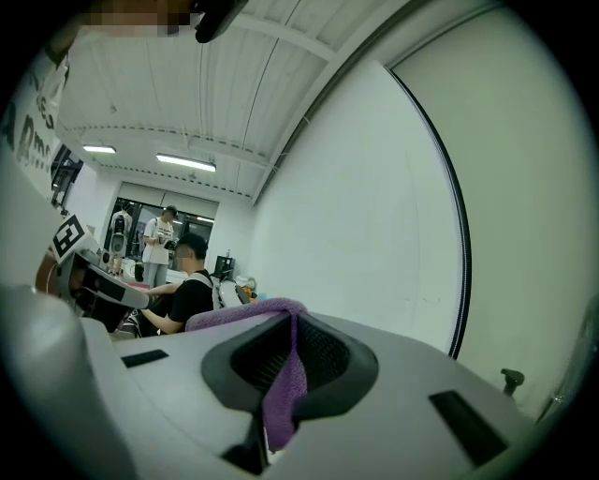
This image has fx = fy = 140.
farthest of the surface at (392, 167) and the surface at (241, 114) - the surface at (241, 114)
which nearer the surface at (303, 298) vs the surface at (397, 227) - the surface at (397, 227)
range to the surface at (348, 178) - 60.1 cm
